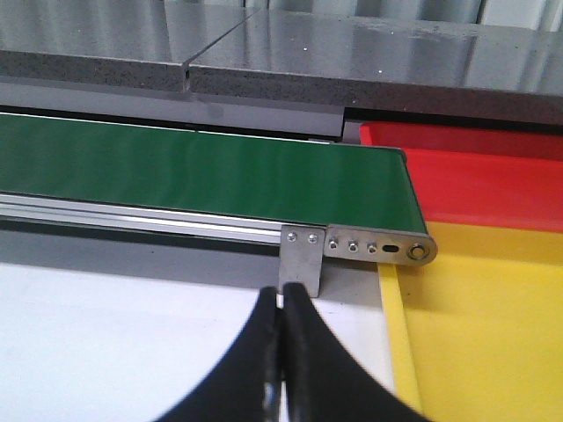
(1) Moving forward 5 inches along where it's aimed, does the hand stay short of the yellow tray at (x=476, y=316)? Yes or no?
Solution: yes
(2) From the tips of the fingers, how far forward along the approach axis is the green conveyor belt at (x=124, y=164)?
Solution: 10.9 inches
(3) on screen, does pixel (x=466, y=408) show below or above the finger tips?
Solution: below
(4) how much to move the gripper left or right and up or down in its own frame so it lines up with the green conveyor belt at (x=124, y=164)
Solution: left 5.6 inches / down 1.4 inches
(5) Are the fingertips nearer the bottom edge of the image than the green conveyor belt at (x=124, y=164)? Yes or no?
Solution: yes
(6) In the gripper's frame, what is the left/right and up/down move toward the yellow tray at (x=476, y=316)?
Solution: right 5.9 inches / down 5.3 inches
